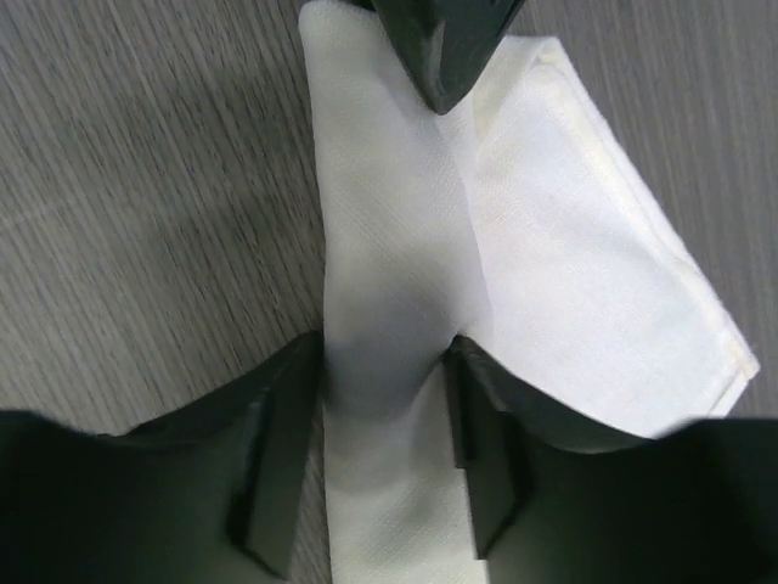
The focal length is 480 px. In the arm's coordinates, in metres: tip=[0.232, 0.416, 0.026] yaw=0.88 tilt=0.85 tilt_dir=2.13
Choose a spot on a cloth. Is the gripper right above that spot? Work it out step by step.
Cloth: at (499, 222)
Spot straight below the gripper: (381, 349)
Gap right in the picture ≈ 0.046 m
Gap up in the picture ≈ 0.040 m
Picture right, in the arm's axes = (cos(yaw), sin(yaw)) = (cos(0.88), sin(0.88)) = (0.637, 0.771)
Picture up, in the arm's axes = (-sin(yaw), cos(yaw)) = (-0.771, 0.637)
Move = gap right * picture right + gap up * picture up = 0.046 * (0.637, 0.771) + 0.040 * (-0.771, 0.637) = (-0.002, 0.061) m
Target = tip + move = (0.232, 0.416) + (-0.002, 0.061) = (0.230, 0.477) m
Distance to move = sqrt((-0.002)^2 + 0.061^2) = 0.061 m
Lined up (within 0.02 m)? 0.061 >= 0.02, so no
